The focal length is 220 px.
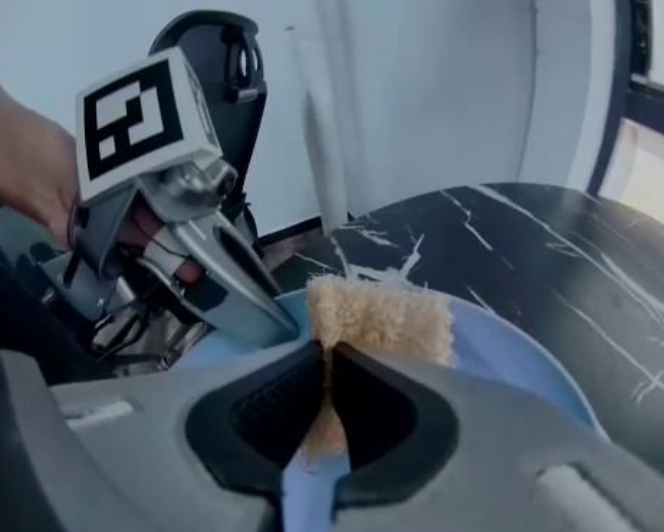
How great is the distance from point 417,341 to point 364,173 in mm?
939

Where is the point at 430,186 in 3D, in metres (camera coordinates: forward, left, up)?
(0.592, -0.299, 0.234)

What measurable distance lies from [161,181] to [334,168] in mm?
732

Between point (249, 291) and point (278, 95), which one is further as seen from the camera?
point (278, 95)

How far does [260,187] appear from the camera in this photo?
1.023 meters

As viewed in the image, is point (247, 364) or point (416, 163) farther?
point (416, 163)

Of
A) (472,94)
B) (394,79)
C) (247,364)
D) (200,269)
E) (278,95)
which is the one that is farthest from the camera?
(278,95)

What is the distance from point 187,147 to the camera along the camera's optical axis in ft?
0.241

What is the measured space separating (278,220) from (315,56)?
2.816ft

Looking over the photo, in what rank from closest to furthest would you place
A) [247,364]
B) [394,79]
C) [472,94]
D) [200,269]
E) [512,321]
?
[247,364], [200,269], [512,321], [472,94], [394,79]

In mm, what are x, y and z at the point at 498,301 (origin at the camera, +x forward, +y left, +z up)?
(155, -135, -33)

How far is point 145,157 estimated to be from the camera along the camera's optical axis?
2.68 inches

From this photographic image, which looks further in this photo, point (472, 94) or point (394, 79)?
point (394, 79)

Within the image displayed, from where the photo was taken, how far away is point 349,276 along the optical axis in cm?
20.2

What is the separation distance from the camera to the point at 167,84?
6.4 centimetres

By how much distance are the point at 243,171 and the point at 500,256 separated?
73.2 centimetres

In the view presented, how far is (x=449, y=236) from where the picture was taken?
8.49 inches

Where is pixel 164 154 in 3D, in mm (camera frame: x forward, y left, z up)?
(71, 72, 45)

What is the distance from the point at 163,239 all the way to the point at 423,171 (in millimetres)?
674

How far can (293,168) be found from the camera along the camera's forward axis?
3.343 feet

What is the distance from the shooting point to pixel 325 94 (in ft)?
1.773

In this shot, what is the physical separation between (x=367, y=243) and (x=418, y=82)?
52.7cm

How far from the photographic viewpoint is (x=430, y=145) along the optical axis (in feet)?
1.690
